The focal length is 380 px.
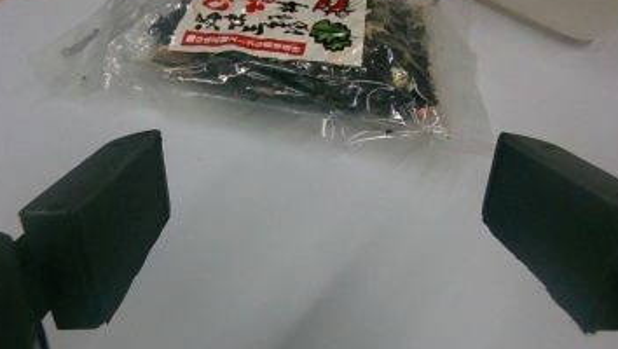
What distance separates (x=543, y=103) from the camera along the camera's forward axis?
267mm

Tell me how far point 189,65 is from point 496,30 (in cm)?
25.5

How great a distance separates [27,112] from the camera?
8.39 inches

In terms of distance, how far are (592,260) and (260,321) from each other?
0.402 feet

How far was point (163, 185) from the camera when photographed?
0.09m

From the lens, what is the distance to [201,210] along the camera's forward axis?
0.19 m

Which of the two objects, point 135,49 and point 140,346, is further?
point 135,49

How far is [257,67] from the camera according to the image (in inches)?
8.65

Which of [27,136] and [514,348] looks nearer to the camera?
[514,348]

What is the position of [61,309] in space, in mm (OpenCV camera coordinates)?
(-44, 24, 66)

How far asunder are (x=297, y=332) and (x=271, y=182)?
0.08 meters

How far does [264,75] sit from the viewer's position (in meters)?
0.22

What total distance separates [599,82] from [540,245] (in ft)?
0.93

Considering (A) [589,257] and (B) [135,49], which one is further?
(B) [135,49]

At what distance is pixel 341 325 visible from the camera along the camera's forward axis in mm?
160

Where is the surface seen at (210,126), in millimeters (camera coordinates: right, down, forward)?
(-58, -28, 221)

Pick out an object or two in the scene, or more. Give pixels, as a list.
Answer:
- clear bag (281,46)

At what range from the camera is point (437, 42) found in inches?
10.56
